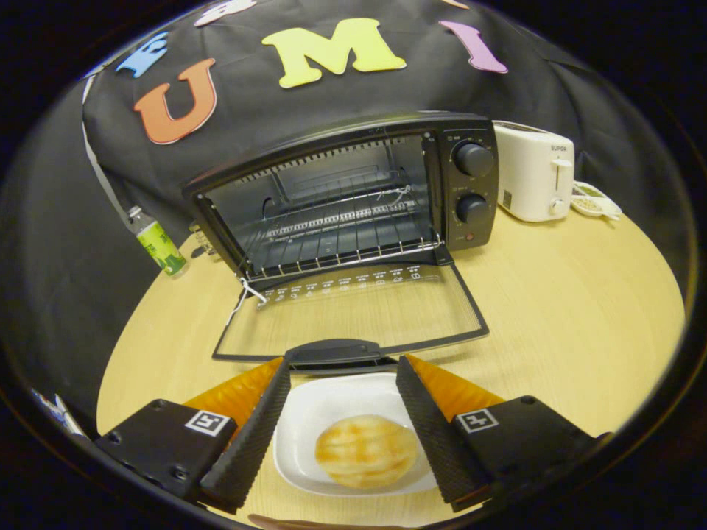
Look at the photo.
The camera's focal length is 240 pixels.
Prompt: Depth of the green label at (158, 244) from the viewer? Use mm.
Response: 377 millimeters.

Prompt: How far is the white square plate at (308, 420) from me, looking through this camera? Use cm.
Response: 16.1 centimeters.

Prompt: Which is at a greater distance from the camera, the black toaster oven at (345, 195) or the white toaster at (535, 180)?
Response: The black toaster oven.

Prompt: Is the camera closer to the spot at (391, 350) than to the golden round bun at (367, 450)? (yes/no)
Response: No.

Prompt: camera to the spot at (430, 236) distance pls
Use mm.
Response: 269 millimeters.

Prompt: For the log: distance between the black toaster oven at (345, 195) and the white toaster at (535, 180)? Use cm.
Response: 31.4 centimeters.

